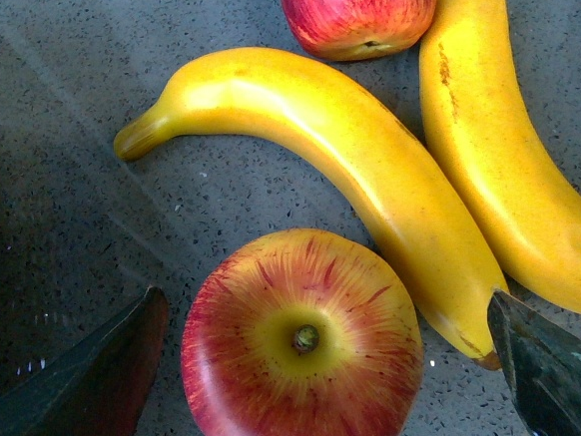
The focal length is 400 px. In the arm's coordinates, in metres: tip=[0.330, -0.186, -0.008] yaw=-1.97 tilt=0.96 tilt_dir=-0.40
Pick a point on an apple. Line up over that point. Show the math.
Apple: pixel (300, 357)
Where the gripper would land: (320, 304)
Offset right in the picture ≈ -0.005 m
Offset up in the picture ≈ -0.013 m
Picture right, in the arm's axes = (cos(yaw), sin(yaw)) = (cos(-1.97), sin(-1.97)) = (-0.389, -0.921)
Picture up, in the arm's axes = (-sin(yaw), cos(yaw)) = (0.921, -0.389)
Move = offset right × picture right + offset up × picture up = -0.005 × (-0.389, -0.921) + (-0.013) × (0.921, -0.389) = (-0.010, 0.010) m
New position = tip + move = (0.330, -0.186) + (-0.010, 0.010) = (0.320, -0.176) m
Length of the move = √((-0.010)² + 0.010²) = 0.014 m
Lined up before moving (within 0.02 m)? 0.014 < 0.02, so yes
